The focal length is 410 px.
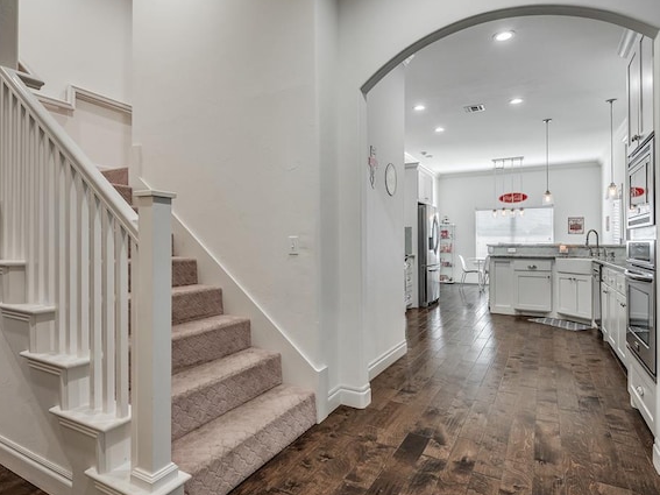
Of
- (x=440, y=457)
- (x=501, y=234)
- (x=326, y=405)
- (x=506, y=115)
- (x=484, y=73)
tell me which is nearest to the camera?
(x=440, y=457)

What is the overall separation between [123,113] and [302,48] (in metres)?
2.27

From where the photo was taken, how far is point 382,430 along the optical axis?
2402mm

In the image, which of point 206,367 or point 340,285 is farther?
point 340,285

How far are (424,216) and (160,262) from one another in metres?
6.01

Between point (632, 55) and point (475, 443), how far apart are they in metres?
3.28

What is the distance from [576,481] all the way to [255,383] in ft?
5.50

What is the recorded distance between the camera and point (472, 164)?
1042 centimetres

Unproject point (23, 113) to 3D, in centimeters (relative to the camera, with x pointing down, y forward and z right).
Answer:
(-66, 195, -150)

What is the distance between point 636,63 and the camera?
316cm

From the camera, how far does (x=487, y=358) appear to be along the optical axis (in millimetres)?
3910

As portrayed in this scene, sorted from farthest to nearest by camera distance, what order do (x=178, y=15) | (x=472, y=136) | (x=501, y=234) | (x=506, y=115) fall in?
1. (x=501, y=234)
2. (x=472, y=136)
3. (x=506, y=115)
4. (x=178, y=15)

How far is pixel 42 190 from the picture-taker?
5.98ft

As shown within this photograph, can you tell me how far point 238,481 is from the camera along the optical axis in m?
1.85

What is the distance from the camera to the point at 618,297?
362 cm

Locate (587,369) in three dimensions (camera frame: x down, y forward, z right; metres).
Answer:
(1.06, 3.59, 2.23)

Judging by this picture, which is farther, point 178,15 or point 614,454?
point 178,15

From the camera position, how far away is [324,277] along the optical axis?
2.60m

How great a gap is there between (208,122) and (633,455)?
10.7ft

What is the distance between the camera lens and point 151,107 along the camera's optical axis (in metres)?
3.22

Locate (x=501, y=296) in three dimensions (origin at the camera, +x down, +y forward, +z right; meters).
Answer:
(0.75, 6.33, 2.63)

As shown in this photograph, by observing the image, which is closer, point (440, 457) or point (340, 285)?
point (440, 457)

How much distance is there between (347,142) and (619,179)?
6.93 m
